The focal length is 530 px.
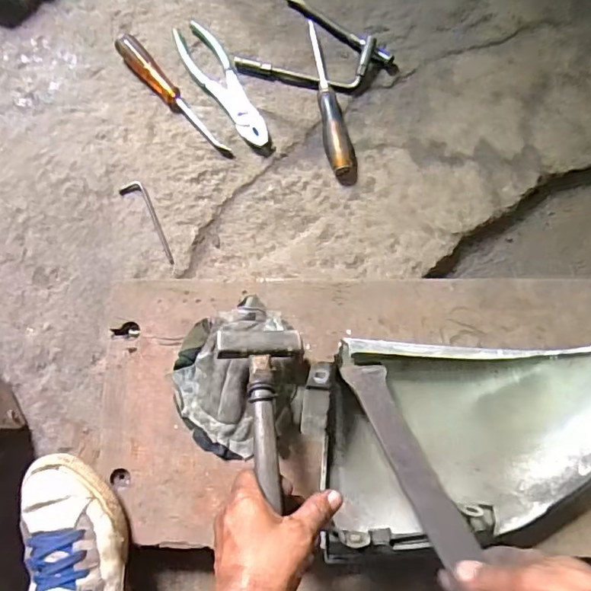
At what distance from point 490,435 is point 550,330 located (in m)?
0.129

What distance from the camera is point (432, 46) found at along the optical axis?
2.250ft

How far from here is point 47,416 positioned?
59.8 cm

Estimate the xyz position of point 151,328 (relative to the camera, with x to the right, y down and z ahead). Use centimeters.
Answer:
(-15.7, 3.6, 58.1)

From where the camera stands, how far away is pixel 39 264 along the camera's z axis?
63.6 cm

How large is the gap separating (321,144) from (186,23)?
25.0cm

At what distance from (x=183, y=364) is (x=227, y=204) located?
20.8 centimetres

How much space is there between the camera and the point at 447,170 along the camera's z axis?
2.126 ft

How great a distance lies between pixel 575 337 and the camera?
0.561m

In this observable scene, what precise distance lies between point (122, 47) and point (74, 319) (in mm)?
351

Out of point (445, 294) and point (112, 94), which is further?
point (112, 94)

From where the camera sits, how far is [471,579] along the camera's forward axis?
1.011 ft

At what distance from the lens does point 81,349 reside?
614 millimetres

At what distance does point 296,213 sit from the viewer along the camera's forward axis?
25.46 inches

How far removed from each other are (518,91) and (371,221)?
258mm

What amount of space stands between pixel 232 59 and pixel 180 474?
1.670 ft

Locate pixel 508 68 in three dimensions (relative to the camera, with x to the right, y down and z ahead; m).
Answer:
(0.273, -0.291, 0.679)

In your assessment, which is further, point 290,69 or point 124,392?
point 290,69

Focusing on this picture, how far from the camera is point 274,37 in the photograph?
70.2 centimetres

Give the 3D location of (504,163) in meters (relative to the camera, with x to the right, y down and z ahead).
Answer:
(0.256, -0.162, 0.650)

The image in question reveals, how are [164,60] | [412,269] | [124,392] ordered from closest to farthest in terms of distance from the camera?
1. [124,392]
2. [412,269]
3. [164,60]

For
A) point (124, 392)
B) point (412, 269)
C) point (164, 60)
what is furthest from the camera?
point (164, 60)
